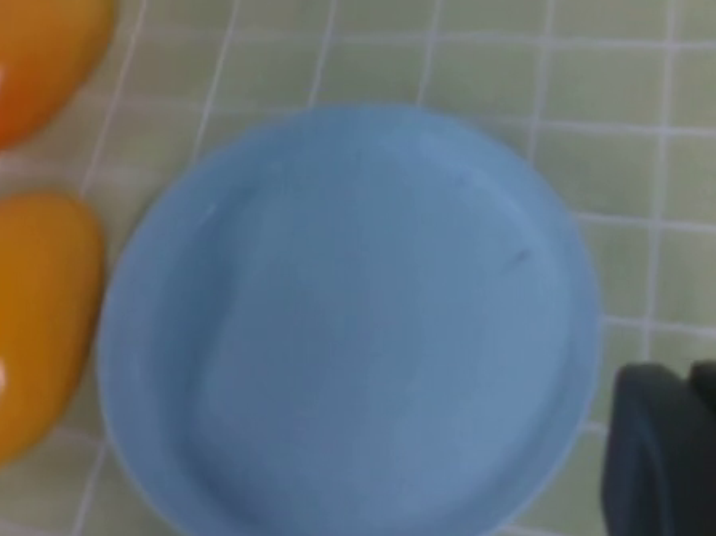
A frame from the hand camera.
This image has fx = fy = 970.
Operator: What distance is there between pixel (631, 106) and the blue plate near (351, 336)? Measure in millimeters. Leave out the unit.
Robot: 147
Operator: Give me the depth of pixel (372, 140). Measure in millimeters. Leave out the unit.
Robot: 414
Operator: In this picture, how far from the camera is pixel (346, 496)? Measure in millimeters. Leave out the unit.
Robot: 360
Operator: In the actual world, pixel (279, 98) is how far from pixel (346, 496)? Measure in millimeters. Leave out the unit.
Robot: 185
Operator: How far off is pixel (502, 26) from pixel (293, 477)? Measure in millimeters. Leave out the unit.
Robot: 215
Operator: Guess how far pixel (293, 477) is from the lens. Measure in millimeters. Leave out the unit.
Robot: 365
